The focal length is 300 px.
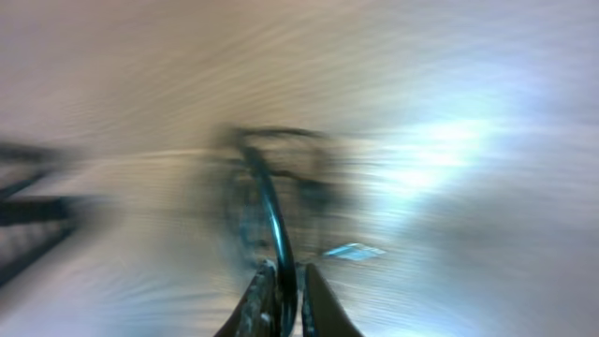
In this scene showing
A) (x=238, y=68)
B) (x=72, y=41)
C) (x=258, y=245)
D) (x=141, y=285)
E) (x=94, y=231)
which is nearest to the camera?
(x=258, y=245)

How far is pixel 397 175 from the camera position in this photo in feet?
0.830

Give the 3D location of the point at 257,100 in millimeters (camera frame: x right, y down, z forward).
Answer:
(-41, -71, 324)

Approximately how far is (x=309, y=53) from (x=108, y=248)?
1.328 feet

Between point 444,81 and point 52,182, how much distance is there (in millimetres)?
636

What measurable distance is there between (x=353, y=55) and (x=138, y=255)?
375mm

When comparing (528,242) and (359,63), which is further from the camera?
(359,63)

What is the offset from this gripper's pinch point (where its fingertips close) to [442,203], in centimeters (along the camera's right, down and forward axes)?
(11.4, -0.6, 14.1)

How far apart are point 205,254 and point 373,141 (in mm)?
232

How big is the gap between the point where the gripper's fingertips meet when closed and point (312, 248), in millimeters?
199

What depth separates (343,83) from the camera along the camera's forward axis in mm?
278

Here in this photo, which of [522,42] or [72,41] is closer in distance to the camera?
[522,42]

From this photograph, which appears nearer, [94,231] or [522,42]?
[522,42]

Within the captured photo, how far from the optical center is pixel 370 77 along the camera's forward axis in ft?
0.875

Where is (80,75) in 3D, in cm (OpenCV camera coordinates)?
(-36.2, -15.4, 50.4)

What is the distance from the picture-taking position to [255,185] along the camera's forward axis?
12.71 inches

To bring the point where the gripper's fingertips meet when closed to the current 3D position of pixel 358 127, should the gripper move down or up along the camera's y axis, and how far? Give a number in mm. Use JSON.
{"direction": "up", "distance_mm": 70}

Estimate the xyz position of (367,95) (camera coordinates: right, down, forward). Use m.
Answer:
(0.062, -0.063, 0.267)

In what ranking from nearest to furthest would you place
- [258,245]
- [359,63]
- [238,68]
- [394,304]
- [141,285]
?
[394,304] → [359,63] → [258,245] → [238,68] → [141,285]

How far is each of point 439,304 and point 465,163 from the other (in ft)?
0.365

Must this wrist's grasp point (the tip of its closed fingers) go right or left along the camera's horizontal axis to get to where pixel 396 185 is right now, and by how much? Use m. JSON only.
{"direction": "right", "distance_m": 0.083}

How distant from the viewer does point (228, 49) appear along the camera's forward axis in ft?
1.138

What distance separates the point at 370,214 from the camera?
26.3 cm

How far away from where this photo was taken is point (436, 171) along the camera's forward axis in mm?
238

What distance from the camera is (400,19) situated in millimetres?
256

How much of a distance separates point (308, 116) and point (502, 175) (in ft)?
0.547

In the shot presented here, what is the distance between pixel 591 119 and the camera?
0.195 meters
